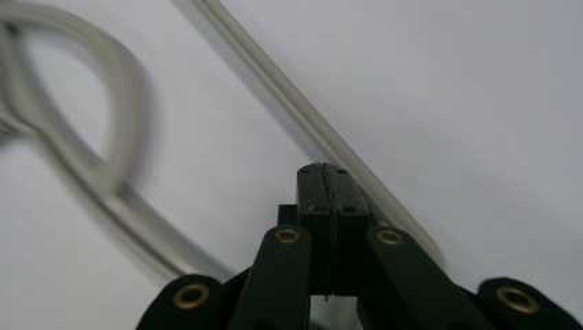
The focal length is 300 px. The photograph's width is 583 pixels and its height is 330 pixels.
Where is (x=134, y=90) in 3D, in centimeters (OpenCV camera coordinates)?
(-7.9, -3.8, 15.0)

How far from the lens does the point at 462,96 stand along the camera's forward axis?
0.508 feet

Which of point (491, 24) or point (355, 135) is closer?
point (355, 135)

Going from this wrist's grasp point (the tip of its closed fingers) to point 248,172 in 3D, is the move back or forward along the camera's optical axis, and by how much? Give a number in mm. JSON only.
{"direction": "forward", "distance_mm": 24}

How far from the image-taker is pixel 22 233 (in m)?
0.124

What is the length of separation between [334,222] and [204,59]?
122 millimetres

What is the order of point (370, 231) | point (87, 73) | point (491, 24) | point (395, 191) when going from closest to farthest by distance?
1. point (370, 231)
2. point (395, 191)
3. point (87, 73)
4. point (491, 24)

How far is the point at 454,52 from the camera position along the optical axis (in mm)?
165

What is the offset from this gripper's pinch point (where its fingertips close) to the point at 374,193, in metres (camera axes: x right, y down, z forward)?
(0.026, 0.003, 0.010)

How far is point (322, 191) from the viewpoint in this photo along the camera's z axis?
87mm

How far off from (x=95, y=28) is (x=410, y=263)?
190mm

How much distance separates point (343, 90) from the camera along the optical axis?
15.4 cm

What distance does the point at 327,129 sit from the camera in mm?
145

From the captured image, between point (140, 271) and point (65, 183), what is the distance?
0.178 feet

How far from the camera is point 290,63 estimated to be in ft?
0.520

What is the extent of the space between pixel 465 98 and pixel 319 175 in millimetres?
106

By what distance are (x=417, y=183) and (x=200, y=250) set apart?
101 mm

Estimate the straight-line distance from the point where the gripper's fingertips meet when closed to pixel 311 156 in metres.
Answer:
0.029

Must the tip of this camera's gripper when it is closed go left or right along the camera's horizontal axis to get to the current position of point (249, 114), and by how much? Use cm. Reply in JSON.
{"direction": "left", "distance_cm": 2.9}

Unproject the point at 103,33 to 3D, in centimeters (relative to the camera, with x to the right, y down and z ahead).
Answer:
(-10.2, -7.2, 16.1)

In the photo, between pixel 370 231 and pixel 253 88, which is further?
pixel 253 88

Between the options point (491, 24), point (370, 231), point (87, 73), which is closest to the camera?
point (370, 231)

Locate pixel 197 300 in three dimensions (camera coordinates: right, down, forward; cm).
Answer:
(-1.8, 2.6, 5.7)

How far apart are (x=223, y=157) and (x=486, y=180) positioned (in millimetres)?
123

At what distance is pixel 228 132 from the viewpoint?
0.143 metres

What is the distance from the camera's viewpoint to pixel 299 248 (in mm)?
67
